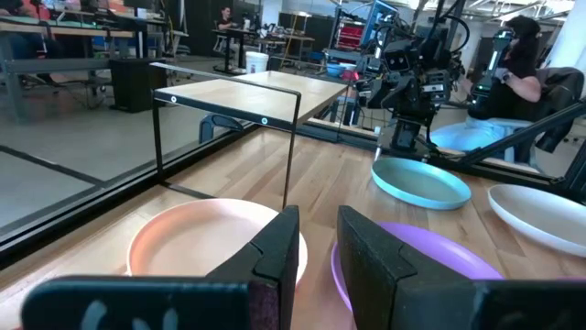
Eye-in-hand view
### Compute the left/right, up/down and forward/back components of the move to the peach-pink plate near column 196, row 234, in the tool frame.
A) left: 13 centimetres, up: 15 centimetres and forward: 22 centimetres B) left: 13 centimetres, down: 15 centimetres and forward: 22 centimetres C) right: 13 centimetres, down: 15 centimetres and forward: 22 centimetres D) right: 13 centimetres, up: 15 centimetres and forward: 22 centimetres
B

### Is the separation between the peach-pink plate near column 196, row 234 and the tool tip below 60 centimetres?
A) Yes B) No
A

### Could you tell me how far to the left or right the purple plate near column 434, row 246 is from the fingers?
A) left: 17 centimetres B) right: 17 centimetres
B

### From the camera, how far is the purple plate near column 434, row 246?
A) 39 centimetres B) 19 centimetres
A

